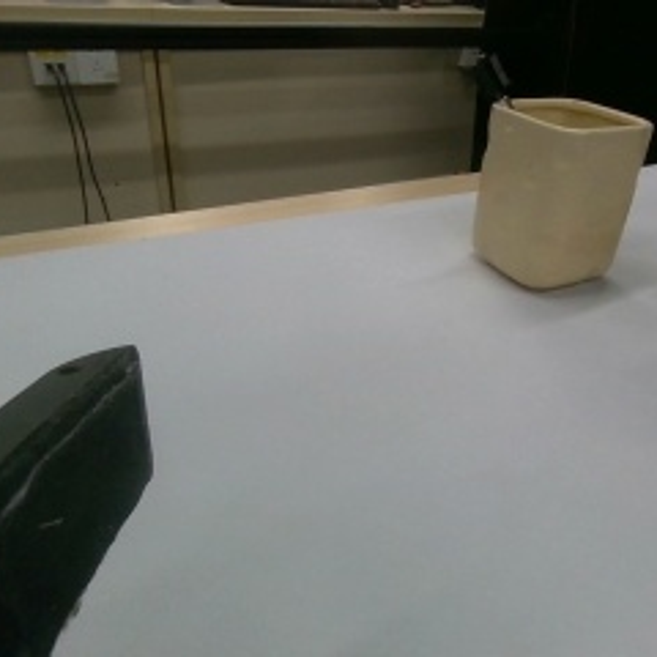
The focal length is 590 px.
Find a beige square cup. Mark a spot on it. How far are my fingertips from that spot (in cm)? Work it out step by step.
Where the fingertips would meet: pixel (421, 363), depth: about 11.2 cm
Beige square cup: pixel (565, 143), depth: about 34.2 cm
Forward = object depth - fingertip depth = 34.2 - 11.2 = 23.0 cm
Right of the fingertips: about 10.5 cm
Down from the fingertips: about -11.3 cm
Straight-line distance = sqrt(forward^2 + right^2 + down^2) = sqrt(23.0^2 + 10.5^2 + (-11.3)^2) = 27.7 cm
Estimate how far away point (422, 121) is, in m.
1.799
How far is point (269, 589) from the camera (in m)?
0.201
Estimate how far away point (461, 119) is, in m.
1.864
